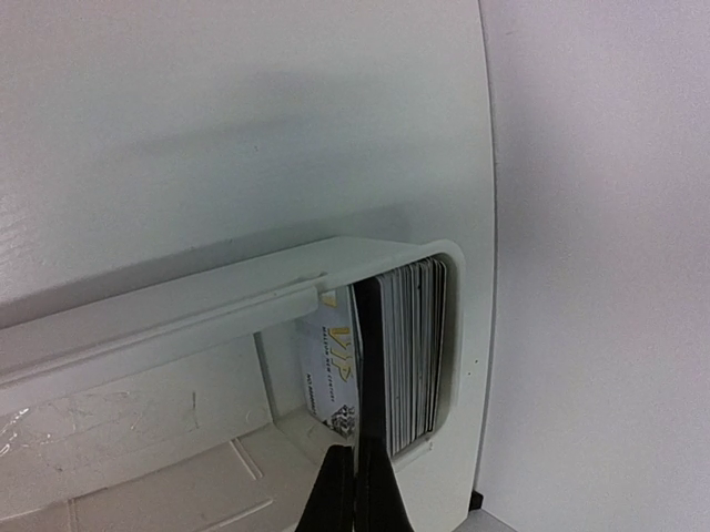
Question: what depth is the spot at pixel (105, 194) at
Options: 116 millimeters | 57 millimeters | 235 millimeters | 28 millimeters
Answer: 116 millimeters

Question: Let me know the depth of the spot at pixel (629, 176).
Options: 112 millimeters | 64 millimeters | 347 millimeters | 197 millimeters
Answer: 197 millimeters

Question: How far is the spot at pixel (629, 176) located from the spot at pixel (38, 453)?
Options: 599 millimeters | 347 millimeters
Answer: 347 millimeters

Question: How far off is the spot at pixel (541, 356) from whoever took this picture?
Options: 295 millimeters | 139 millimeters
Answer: 295 millimeters

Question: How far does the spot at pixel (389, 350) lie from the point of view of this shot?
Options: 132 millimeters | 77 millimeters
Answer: 132 millimeters

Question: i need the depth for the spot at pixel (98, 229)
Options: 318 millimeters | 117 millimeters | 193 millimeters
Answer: 117 millimeters

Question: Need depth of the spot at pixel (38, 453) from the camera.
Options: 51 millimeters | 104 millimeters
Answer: 104 millimeters

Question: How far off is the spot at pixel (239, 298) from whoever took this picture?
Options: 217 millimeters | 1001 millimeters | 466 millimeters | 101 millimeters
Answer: 101 millimeters

